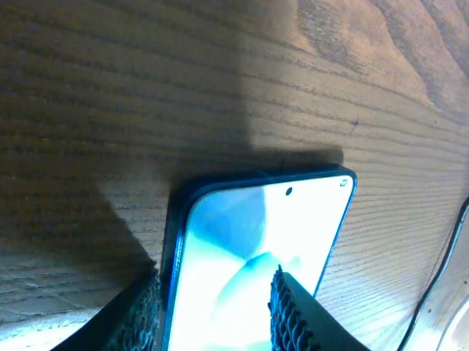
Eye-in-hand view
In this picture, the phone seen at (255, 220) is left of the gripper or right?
right

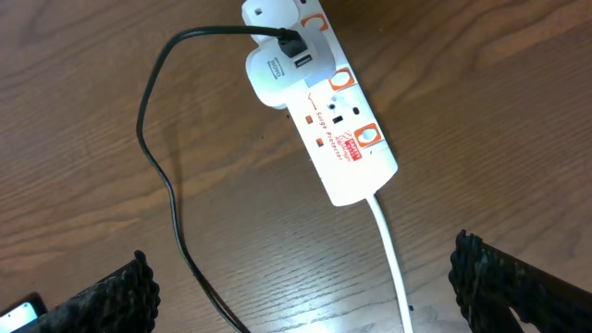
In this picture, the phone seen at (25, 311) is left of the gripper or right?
left

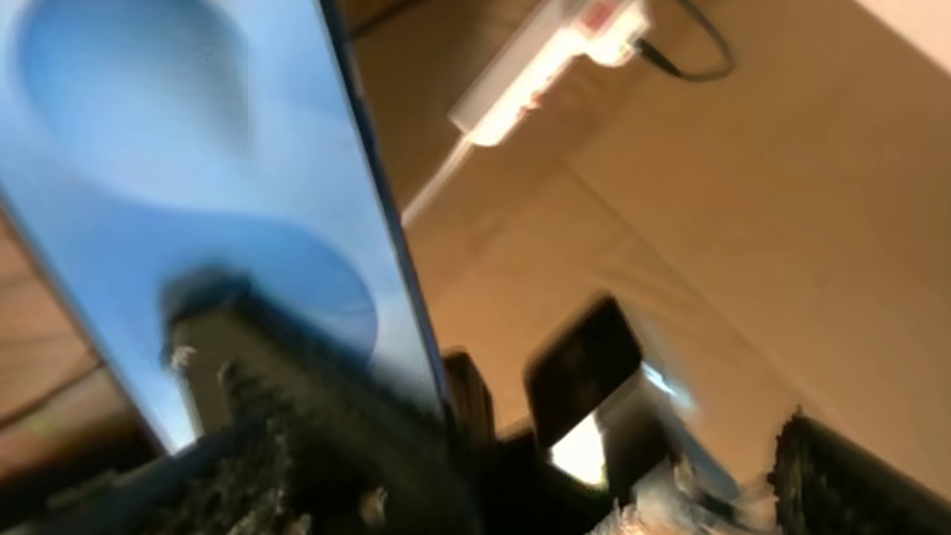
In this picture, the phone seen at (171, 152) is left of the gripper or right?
left

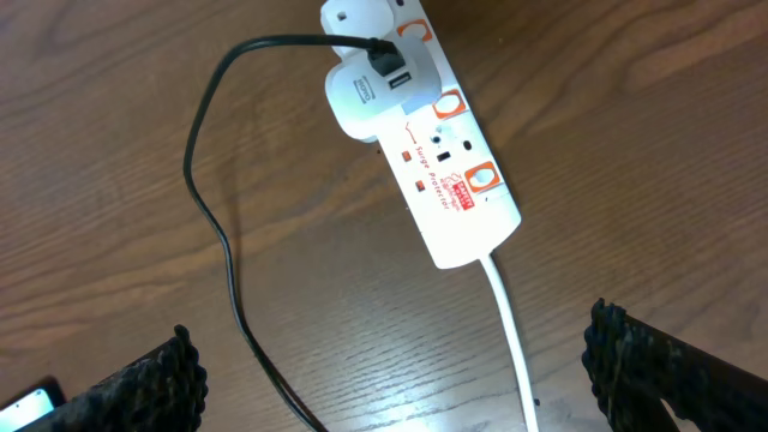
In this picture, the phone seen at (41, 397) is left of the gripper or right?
left

